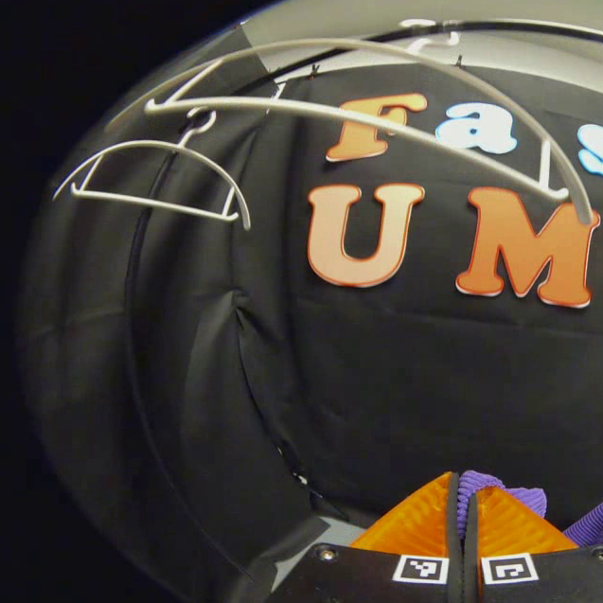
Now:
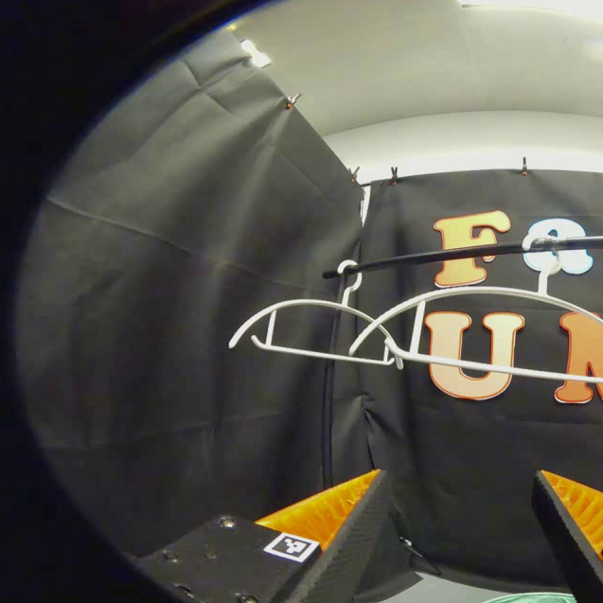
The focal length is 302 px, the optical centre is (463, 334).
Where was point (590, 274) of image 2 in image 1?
[511, 156]
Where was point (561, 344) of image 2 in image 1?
[468, 222]
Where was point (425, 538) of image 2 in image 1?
[322, 473]
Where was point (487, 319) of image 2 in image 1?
[379, 191]
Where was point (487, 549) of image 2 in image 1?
[387, 484]
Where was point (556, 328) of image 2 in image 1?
[463, 204]
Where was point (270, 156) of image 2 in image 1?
out of view
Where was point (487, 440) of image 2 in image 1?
[371, 344]
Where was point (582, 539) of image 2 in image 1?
on the gripper
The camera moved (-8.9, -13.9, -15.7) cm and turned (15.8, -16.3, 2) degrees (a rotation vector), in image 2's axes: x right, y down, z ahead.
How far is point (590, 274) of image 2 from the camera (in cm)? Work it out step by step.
Match in image 1: (511, 156)
Lens distortion: too large to triangulate
Depth by eye ≈ 88.4 cm
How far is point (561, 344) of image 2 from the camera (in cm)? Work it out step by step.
Match in image 1: (468, 222)
Lens distortion: too large to triangulate
Depth by eye ≈ 87.6 cm
